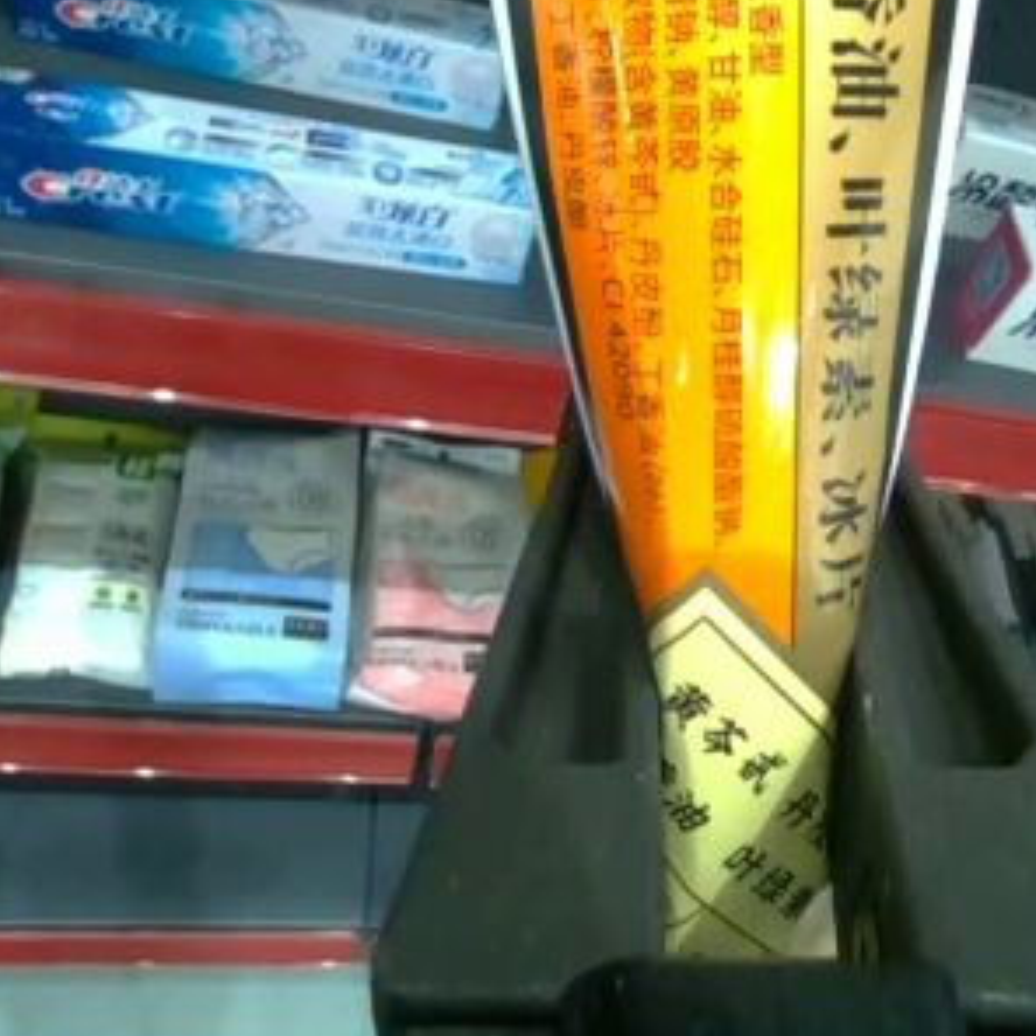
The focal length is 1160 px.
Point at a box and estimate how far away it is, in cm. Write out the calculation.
Position in the image: (96, 159)
Edges: (236, 246), (259, 112)
Apparent span = sqrt((259 - 236)^2 + (246 - 112)^2) = 136 px
True span ≈ 4.9 cm
Distance = focal length * true span / apparent span = 1160 * 4.9 / 136 = 41.8 cm
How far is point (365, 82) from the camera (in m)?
0.49
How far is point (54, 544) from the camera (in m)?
0.76
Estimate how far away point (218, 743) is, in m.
0.74
